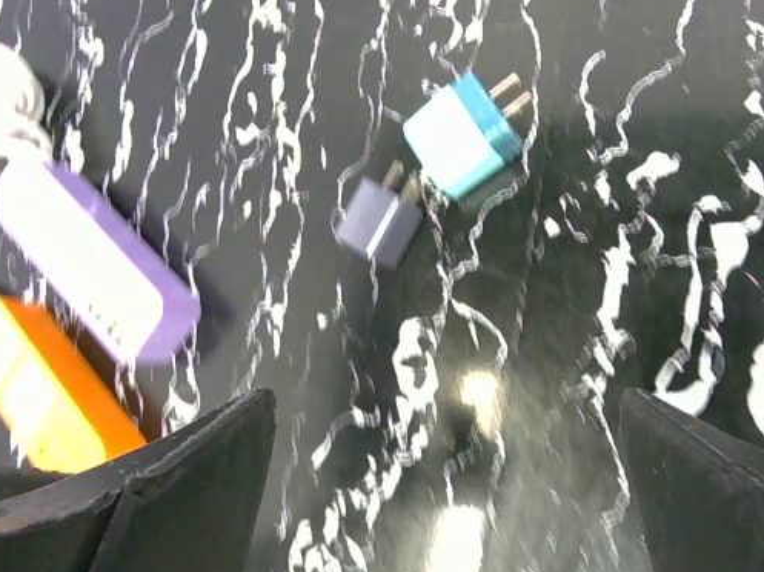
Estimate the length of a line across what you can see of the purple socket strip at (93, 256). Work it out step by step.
Real span ≈ 5.9 cm
Edge pixels: (56, 291), (127, 225)
Span in the image = √((127 - 56)² + (291 - 225)²) = 97 px
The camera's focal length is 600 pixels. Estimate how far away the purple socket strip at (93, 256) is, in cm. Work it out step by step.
Depth = focal length · real span / span in the image = 600 · 5.9 / 97 = 36.5 cm
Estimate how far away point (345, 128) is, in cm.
34.5
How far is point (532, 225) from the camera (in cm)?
29.7
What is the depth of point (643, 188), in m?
0.279
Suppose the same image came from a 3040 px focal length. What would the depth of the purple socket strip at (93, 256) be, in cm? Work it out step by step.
Depth = focal length · real span / span in the image = 3040 · 5.9 / 97 = 184.9 cm
